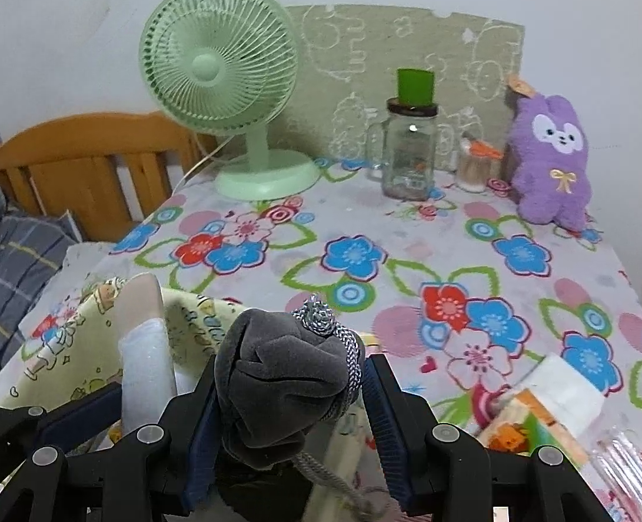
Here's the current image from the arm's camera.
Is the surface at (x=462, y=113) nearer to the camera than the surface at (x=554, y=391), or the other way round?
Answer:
The surface at (x=554, y=391).
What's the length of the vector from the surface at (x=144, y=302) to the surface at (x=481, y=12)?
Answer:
Approx. 610 mm.
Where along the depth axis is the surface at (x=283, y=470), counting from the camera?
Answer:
Approx. 185 mm.
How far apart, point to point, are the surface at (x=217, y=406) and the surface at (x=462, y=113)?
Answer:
Approx. 610 mm.
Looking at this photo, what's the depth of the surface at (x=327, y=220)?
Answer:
Approx. 482 mm.
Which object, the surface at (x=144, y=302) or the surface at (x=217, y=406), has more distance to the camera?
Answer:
The surface at (x=144, y=302).
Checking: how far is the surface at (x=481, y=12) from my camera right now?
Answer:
Approx. 438 mm.
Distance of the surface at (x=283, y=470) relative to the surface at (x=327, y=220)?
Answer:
Approx. 346 mm.
